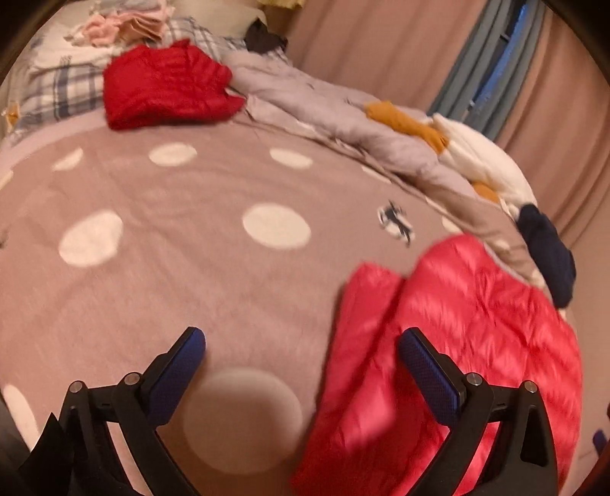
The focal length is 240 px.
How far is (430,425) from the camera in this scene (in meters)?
0.082

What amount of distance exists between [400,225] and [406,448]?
0.287m

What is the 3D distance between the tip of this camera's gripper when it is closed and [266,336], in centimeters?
3.0

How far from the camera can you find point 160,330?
12.0cm

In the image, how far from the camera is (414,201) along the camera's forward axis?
39.0 centimetres

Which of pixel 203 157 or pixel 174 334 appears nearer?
pixel 174 334

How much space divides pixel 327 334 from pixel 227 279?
81 millimetres

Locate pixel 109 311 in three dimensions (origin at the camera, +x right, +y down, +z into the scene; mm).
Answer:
(-125, 32, 111)

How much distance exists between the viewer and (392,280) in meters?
0.150

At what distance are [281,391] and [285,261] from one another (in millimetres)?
105

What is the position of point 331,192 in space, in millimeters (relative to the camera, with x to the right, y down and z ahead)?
(37, -91, 300)

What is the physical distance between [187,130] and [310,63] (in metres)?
1.150

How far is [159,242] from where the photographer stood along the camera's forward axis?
161mm

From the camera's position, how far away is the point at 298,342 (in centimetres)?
14.9

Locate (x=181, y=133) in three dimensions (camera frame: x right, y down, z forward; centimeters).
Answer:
(-18.9, -20.0, 29.0)

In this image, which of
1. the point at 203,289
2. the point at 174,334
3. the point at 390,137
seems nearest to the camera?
the point at 174,334

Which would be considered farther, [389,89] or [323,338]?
[389,89]

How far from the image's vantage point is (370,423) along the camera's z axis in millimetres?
87

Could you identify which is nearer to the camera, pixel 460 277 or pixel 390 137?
pixel 460 277

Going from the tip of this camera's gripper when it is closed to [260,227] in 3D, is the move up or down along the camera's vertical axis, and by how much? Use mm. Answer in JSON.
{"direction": "up", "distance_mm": 66}

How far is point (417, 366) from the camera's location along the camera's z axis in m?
0.089

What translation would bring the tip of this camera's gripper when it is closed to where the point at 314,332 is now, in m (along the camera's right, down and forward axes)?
(0.008, 0.014, 0.028)

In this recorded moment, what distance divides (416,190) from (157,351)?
0.474 metres

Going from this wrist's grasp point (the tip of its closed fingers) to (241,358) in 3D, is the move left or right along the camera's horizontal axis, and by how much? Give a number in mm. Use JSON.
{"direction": "left", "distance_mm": 37}

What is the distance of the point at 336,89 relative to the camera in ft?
2.660

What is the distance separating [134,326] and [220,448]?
88 millimetres

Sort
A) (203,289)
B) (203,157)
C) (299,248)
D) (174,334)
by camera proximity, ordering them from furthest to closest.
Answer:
(203,157), (299,248), (203,289), (174,334)
